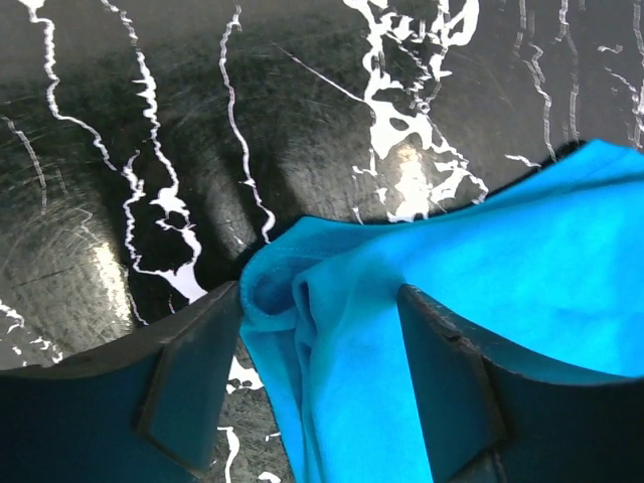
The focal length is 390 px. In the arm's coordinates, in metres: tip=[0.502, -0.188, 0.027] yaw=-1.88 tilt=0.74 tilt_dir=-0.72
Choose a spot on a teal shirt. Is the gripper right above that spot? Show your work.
Teal shirt: at (342, 333)
Going straight down, the gripper lands at: (318, 295)
Gap right in the image ≈ 0.007 m
Gap up in the image ≈ -0.012 m
Image right, in the arm's axes = (cos(yaw), sin(yaw)) = (cos(-1.88), sin(-1.88)) = (-0.304, -0.953)
Image up, in the arm's axes = (-sin(yaw), cos(yaw)) = (0.953, -0.304)
Move = gap right * image right + gap up * image up = 0.007 * (-0.304, -0.953) + (-0.012) * (0.953, -0.304) = (-0.014, -0.003) m
Goal = tip + move = (0.502, -0.188) + (-0.014, -0.003) = (0.488, -0.191) m
Distance to move = sqrt((-0.014)^2 + (-0.003)^2) = 0.014 m
Lined up (within 0.02 m)? 0.014 < 0.02, so yes
